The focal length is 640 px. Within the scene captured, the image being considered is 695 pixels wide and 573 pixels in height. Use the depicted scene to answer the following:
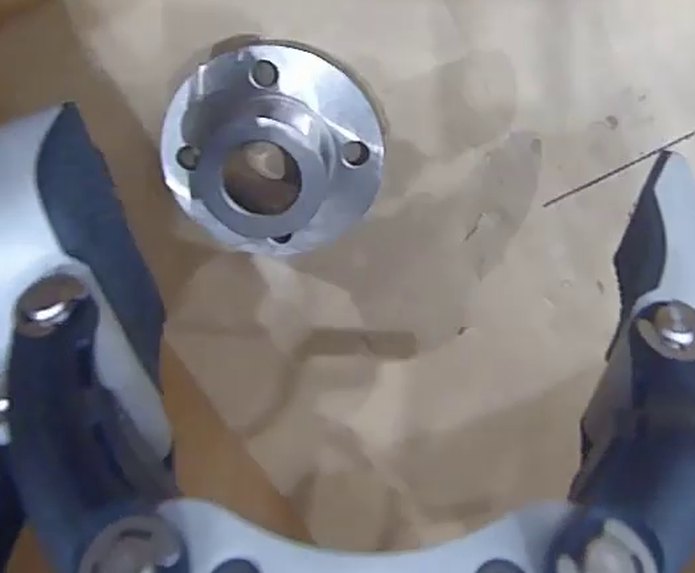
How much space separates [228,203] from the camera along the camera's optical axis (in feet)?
0.524

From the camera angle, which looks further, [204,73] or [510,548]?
[204,73]

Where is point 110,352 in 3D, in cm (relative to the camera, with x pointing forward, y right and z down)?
(8.7, -3.1, 0.8)

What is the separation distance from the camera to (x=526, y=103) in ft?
0.509

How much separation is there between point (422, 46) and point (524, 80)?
0.028 m

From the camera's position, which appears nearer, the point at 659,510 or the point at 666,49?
the point at 659,510

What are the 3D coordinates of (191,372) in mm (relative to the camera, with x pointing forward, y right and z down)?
(199, -46, 25)

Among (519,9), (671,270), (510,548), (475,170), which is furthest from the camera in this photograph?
(475,170)

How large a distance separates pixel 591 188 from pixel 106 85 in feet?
0.428

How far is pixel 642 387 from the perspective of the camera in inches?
3.32

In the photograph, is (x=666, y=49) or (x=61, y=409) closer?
(x=61, y=409)

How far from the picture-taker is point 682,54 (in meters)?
0.147

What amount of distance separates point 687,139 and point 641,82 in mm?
21

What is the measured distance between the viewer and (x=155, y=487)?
7.8 centimetres

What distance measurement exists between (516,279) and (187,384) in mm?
100

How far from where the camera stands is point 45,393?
0.257 ft

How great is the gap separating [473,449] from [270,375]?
6.8cm

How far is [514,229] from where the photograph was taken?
6.81 inches

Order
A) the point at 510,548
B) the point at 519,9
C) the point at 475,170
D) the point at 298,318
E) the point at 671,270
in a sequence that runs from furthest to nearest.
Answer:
1. the point at 298,318
2. the point at 475,170
3. the point at 519,9
4. the point at 671,270
5. the point at 510,548

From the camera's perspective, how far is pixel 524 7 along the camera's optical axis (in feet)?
0.469

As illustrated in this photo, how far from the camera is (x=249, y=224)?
0.538ft

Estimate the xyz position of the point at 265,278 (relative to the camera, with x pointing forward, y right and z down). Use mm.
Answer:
(183, -23, -2)

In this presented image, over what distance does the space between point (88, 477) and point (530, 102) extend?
0.422 ft
